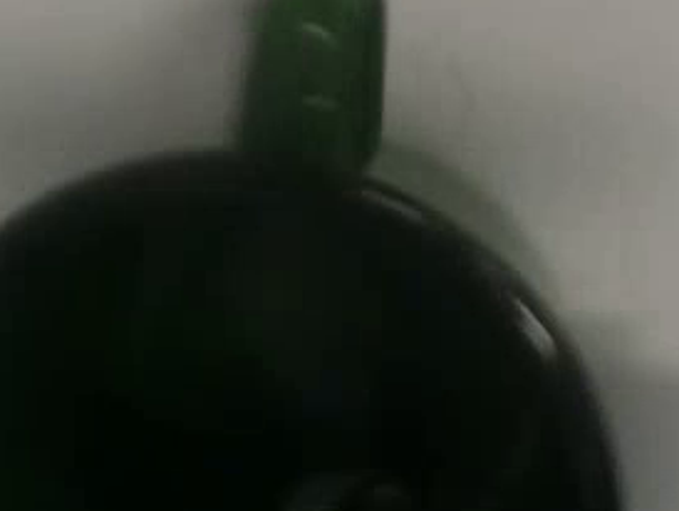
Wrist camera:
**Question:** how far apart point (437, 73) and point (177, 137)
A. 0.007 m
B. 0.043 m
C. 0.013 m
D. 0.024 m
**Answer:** B

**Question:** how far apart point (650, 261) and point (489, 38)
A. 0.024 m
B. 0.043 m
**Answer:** B

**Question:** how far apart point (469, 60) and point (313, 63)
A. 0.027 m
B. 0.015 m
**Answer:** A

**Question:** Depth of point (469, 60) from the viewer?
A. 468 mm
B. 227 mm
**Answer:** B

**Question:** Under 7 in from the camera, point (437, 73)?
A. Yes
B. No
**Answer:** B

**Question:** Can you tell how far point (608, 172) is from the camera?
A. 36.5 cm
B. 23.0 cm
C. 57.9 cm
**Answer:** B

